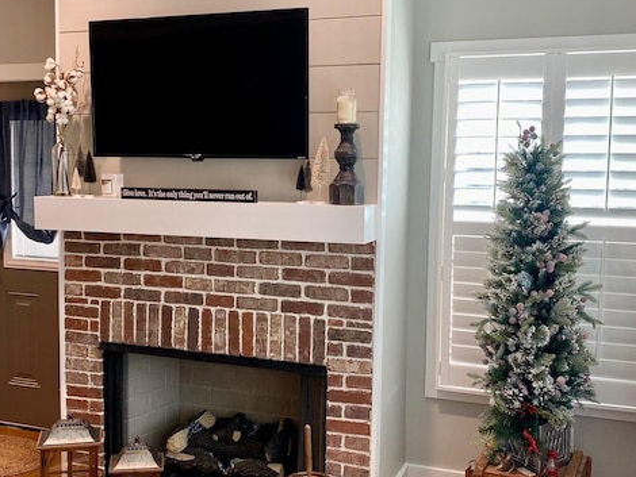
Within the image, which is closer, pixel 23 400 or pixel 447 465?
pixel 447 465

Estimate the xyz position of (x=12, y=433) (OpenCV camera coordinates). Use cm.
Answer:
(-181, 115, 430)

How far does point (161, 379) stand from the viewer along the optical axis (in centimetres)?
361

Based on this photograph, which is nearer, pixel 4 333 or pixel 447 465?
pixel 447 465

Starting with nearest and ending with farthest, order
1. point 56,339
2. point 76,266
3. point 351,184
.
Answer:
point 351,184
point 76,266
point 56,339

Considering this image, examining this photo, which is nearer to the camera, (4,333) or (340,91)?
(340,91)

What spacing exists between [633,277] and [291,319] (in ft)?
4.84

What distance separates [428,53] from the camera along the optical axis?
338cm

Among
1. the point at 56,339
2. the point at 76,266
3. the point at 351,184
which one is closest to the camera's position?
the point at 351,184

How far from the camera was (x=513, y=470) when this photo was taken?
2884 mm

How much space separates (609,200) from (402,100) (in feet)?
3.21

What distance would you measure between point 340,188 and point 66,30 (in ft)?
4.94

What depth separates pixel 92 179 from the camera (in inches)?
128

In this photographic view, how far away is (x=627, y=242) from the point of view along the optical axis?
3.14 meters

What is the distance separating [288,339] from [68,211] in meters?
1.10

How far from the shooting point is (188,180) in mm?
3137

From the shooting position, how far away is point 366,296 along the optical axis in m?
2.91

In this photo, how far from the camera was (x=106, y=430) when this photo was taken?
3.34m

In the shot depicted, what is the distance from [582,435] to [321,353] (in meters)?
1.28

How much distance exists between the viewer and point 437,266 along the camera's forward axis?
3436 mm

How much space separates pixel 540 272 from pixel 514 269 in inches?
3.7

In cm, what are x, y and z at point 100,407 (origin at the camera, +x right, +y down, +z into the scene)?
(-99, 77, 333)

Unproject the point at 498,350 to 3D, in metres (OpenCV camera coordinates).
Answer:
(0.71, 0.44, 2.88)
